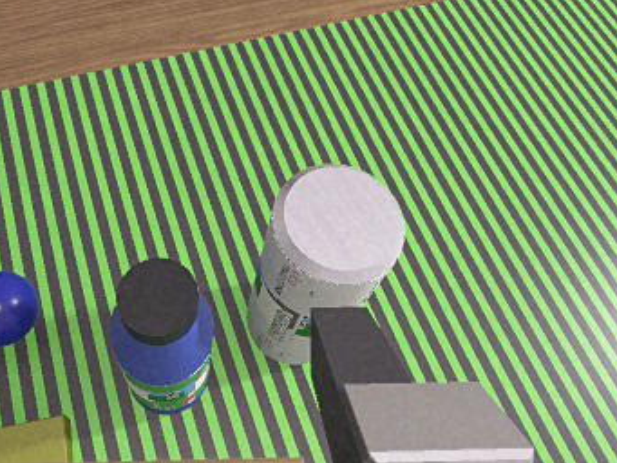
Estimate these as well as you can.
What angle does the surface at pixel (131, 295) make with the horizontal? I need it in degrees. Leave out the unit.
0
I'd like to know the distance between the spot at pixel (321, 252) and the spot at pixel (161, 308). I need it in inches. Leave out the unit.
2.4
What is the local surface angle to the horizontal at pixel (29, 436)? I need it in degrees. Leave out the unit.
0
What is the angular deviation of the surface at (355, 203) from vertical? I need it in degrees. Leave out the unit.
90
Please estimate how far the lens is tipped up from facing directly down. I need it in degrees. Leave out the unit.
27
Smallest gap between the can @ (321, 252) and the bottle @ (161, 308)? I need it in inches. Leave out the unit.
1.1
